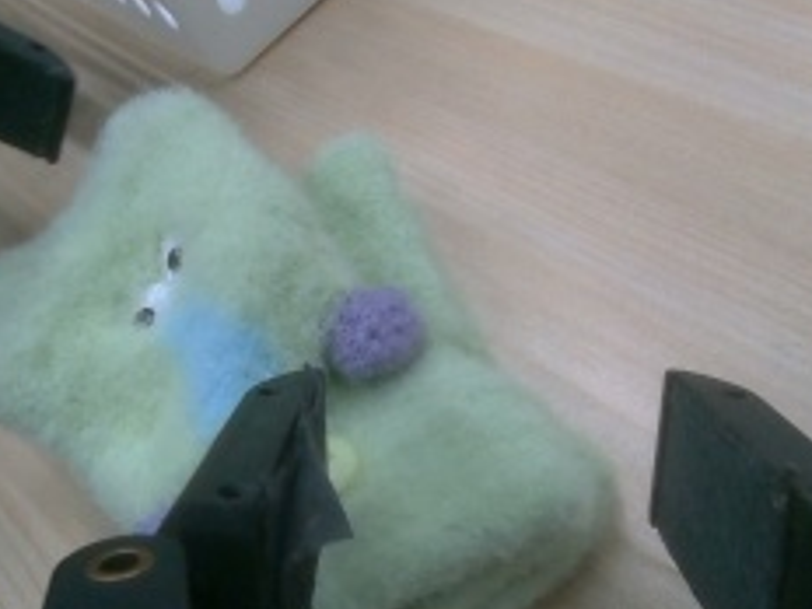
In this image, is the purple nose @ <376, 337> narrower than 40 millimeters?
Yes
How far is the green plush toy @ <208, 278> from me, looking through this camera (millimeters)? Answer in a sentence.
Along the camera's viewing axis, the green plush toy @ <208, 278> is 128 millimeters out.
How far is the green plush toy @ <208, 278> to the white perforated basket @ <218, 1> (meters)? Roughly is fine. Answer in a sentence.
The green plush toy @ <208, 278> and the white perforated basket @ <218, 1> sit about 0.12 meters from each other.
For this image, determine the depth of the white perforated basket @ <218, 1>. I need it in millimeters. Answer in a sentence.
The estimated depth of the white perforated basket @ <218, 1> from the camera is 206 millimeters.
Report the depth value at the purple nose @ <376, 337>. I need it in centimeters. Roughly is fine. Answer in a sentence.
The camera is separated from the purple nose @ <376, 337> by 13 centimeters.
